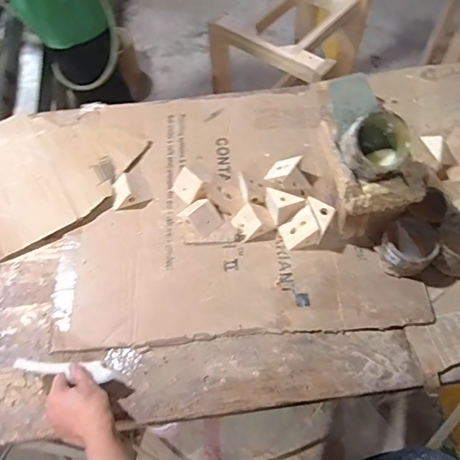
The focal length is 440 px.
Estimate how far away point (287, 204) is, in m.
0.746
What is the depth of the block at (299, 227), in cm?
74.9
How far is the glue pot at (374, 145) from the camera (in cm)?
62.2
